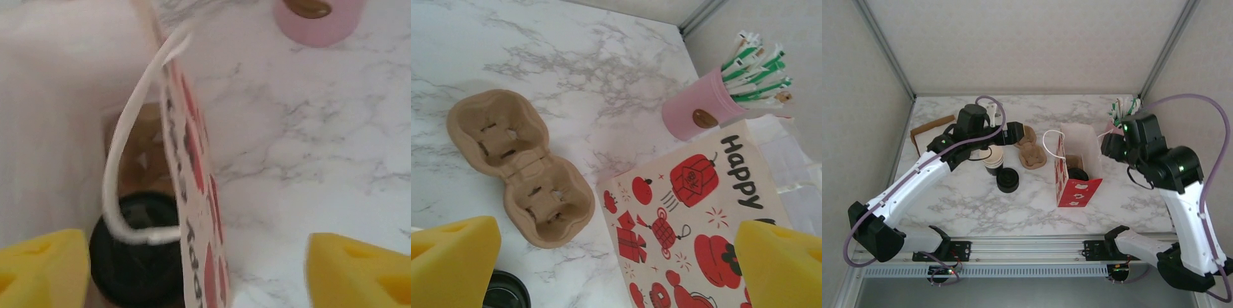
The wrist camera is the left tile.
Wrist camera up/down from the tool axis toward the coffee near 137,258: down
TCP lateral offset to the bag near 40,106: left 12.4 centimeters
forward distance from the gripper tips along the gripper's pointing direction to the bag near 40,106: 20.6 centimeters
